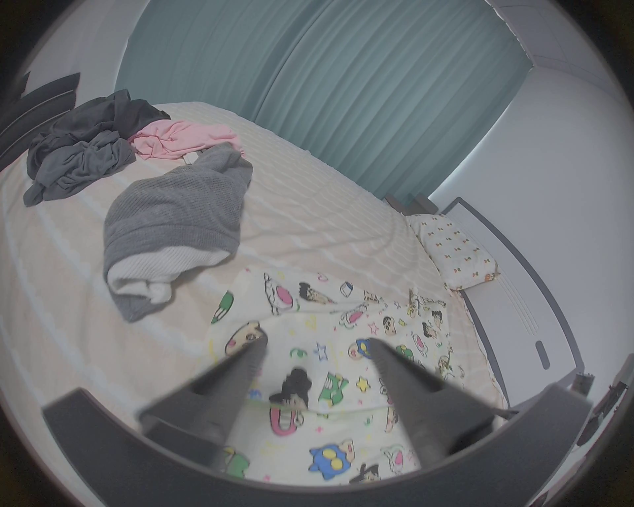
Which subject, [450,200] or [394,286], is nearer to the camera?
[394,286]

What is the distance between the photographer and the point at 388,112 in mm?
1013

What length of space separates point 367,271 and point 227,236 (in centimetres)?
31.0

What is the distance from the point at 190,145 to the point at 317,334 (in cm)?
45.4

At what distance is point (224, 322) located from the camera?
15.9 centimetres

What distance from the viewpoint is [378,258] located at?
0.479 m

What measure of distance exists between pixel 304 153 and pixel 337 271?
84.8 centimetres

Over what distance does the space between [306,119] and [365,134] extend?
463 millimetres

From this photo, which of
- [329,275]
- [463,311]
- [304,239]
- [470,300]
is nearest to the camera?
[329,275]

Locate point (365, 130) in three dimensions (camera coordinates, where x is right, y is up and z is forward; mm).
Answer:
(383, 951, 1128)

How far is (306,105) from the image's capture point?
1.005 metres

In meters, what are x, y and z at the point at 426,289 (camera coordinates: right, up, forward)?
(0.402, -0.132, 0.553)

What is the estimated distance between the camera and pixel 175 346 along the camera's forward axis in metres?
0.126

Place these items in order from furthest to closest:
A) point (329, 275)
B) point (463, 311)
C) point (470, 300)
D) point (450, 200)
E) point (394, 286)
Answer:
point (450, 200) > point (470, 300) > point (463, 311) > point (394, 286) > point (329, 275)

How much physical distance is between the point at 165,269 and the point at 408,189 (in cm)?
184.6

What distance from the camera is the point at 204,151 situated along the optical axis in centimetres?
30.4

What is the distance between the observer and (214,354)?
0.449 feet

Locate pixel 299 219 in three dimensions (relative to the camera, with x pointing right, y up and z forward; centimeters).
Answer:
(-4.0, 7.8, 39.6)

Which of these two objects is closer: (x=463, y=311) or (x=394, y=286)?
(x=394, y=286)

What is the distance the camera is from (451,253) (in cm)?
84.5

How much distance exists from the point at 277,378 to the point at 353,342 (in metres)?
0.134

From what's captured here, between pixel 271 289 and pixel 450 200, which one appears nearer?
pixel 271 289

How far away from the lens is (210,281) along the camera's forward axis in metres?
0.192
